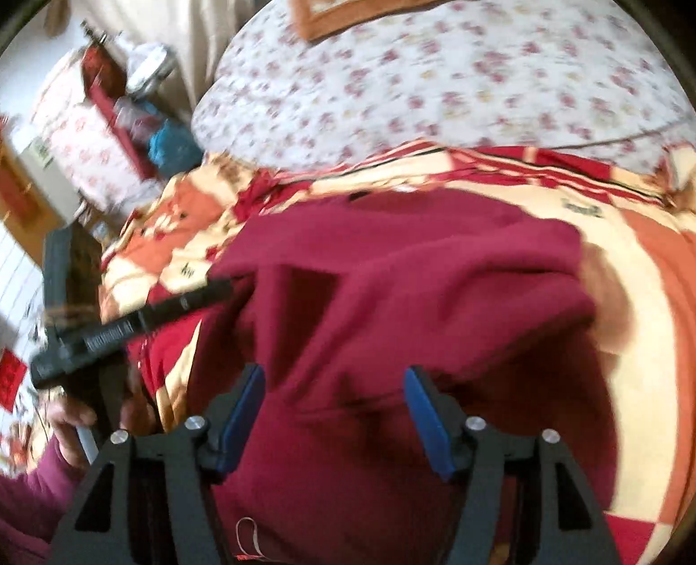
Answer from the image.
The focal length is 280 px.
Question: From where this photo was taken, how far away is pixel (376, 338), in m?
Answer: I'd say 0.168 m.

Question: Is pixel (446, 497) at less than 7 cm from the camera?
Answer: no

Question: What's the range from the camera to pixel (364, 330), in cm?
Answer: Around 17.5 cm.

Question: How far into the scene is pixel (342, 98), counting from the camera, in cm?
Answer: About 45.0 cm.

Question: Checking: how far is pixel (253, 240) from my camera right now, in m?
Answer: It's 0.333 m away.

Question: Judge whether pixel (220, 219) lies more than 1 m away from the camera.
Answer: no

